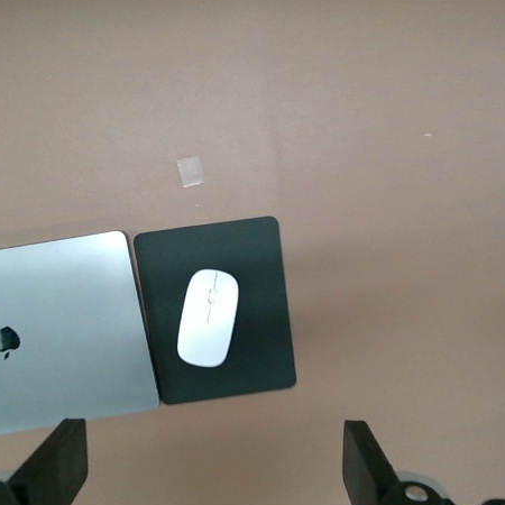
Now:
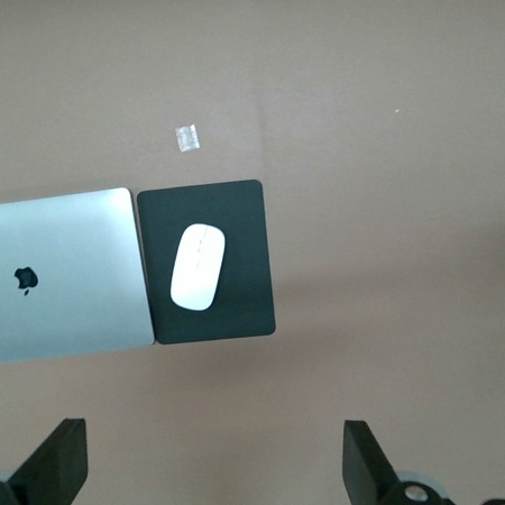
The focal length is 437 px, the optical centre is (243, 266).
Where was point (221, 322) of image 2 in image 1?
[236, 377]
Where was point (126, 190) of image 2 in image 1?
[121, 233]
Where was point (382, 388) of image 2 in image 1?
[415, 441]
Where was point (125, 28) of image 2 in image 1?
[114, 45]
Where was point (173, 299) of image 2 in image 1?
[180, 355]
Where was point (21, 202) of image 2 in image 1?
out of view
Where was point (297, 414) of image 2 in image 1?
[323, 474]
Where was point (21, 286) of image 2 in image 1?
[0, 349]
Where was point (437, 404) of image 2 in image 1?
[474, 454]
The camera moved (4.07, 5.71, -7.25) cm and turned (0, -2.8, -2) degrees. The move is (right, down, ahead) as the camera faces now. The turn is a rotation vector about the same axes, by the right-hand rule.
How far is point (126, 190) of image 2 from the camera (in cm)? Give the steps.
Match in image 1: (121, 233)
Lens distortion: small
Without the rotation = (121, 233) rotated by (0, 2.8, 2) degrees = (145, 230)
Disparity in y = 230 - 190 = 40 px
Pixels from centre = 230 - 266 = -36 px
Depth = (focal length × move down - pixels from centre × move ahead) / disparity = (437 × 5.71 - (-36) × (-7.25)) / 40 = (2495.27 - 261) / 40 = 2234.27 / 40 = 55.9 cm
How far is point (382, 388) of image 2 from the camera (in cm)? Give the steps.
Match in image 1: (415, 441)
Lens distortion: small
Without the rotation = (415, 441) rotated by (0, 2.8, 2) degrees = (434, 451)
Disparity in y = 451 - 388 = 63 px
Pixels from centre = 451 - 266 = 185 px
Depth = (focal length × move down - pixels from centre × move ahead) / disparity = (437 × 5.71 - 185 × (-7.25)) / 63 = (2495.27 - (-1341.25)) / 63 = 3836.52 / 63 = 60.9 cm
